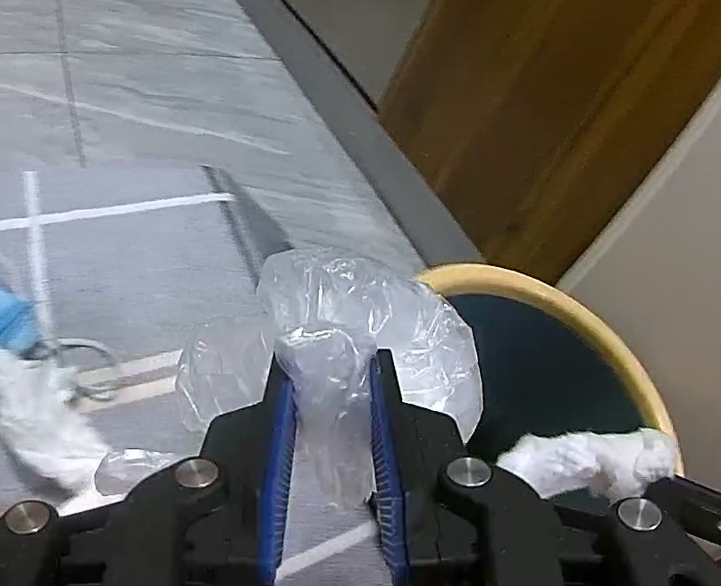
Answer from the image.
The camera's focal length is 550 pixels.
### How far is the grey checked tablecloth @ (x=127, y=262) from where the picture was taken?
I'd estimate 31.5 cm.

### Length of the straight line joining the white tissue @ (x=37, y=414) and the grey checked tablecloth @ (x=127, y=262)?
Roughly 12.7 cm in a straight line.

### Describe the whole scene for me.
A black gripper with blue-lined jaws holds a crumpled piece of clear plastic above a grey cloth with pale stripes. To the right is a round bin with a yellowish rim and a dark inside, and crumpled white material lies on both sides of the view. Behind them are a grey marbled tile floor and a brown wood-grain panel.

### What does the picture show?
It shows a gripper's view of clear plastic held between its jaws, with a striped grey cloth below and a round, yellow-rimmed bin alongside.

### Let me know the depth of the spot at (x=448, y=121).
The spot at (x=448, y=121) sits about 71.4 cm away.

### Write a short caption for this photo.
A robot gripper holds crumpled clear plastic beside a round bin.

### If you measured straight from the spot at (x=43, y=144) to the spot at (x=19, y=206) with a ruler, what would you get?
~43.5 cm

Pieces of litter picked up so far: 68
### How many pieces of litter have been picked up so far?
So far, 68 pieces of litter have been picked up.

